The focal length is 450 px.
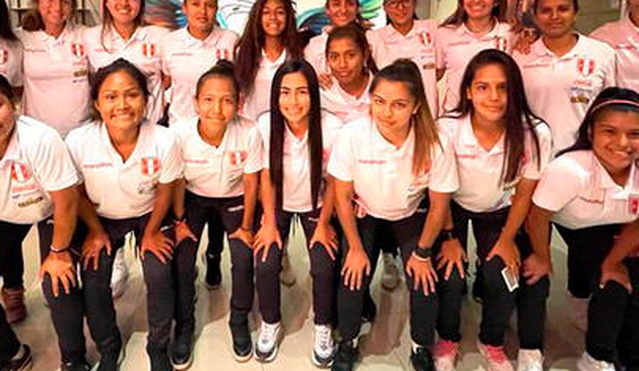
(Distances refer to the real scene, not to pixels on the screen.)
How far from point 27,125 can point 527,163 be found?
194 centimetres

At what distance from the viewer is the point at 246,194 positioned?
2.04 m

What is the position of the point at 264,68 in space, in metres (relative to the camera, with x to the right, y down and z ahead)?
(-0.30, -0.64, 2.41)

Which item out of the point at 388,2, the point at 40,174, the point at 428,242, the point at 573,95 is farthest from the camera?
the point at 388,2

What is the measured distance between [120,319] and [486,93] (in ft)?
6.77

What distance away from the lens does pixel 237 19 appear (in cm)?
642

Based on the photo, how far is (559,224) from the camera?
211 cm

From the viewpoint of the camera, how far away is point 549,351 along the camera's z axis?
7.46ft

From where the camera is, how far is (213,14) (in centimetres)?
244

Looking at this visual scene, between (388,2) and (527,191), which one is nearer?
(527,191)

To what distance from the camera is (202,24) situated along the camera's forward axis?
2.40 m

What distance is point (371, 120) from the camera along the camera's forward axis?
1.88m

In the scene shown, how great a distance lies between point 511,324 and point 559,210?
2.71 ft

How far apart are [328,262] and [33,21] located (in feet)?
6.61

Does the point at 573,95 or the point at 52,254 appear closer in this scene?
the point at 52,254

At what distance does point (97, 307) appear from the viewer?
184 centimetres

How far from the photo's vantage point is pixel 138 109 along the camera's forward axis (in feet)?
5.65

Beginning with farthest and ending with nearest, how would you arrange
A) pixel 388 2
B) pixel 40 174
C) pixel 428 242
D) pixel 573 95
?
pixel 388 2 → pixel 573 95 → pixel 428 242 → pixel 40 174

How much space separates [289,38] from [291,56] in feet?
0.32

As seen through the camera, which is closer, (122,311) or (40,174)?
(40,174)

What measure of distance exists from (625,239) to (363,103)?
1210 millimetres

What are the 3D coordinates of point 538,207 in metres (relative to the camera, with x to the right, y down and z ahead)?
(0.85, 0.08, 1.87)

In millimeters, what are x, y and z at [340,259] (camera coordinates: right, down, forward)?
(85, 329, 2111)
